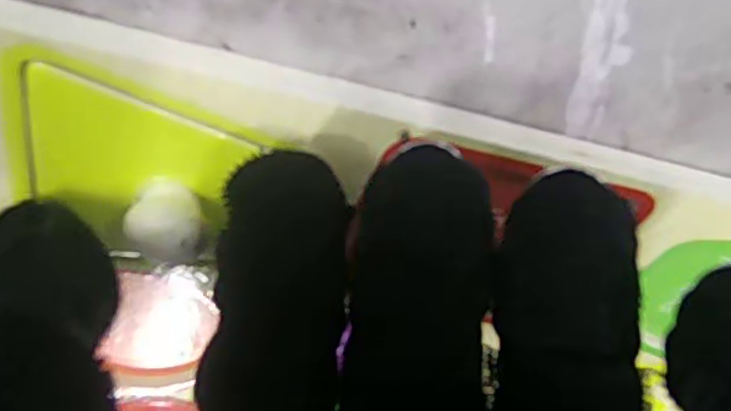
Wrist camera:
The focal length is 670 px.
Please tell me the depth of pixel [191, 36] as seen from the camera.
A: 5.1 cm
B: 9.4 cm
C: 17.4 cm
-> B
pixel [45, 86] further from lens than pixel [647, 296]
A: No
B: Yes
-> A
Please tell me the depth of pixel [363, 29] as seen from the camera.
A: 9.5 cm
B: 19.7 cm
-> A
Depth reading at pixel [238, 155]?
A: 20.6 cm
B: 10.6 cm
-> B
Does the gap between the lens and pixel [451, 74] exceed 20 cm?
A: Yes
B: No
-> B
